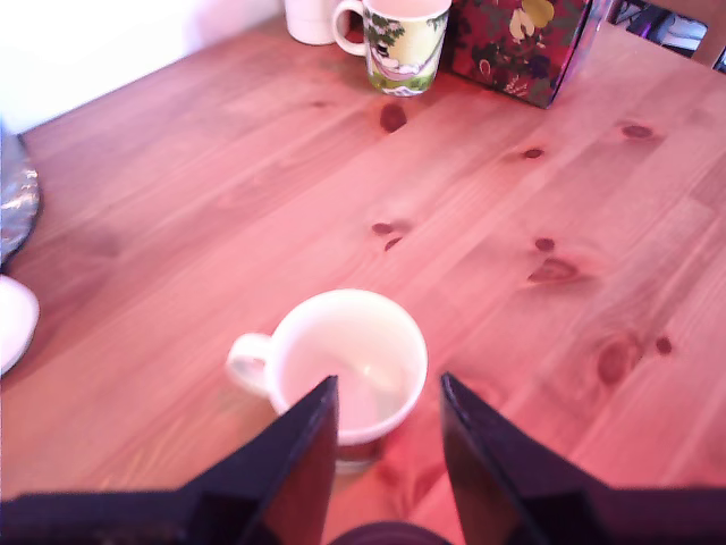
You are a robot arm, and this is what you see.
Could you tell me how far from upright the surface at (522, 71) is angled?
4°
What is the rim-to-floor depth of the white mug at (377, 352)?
7.6 centimeters
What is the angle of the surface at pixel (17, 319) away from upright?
22°
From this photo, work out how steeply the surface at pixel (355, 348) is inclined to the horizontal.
89°
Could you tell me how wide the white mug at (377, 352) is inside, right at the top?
7.3 centimeters
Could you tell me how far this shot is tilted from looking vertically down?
35°
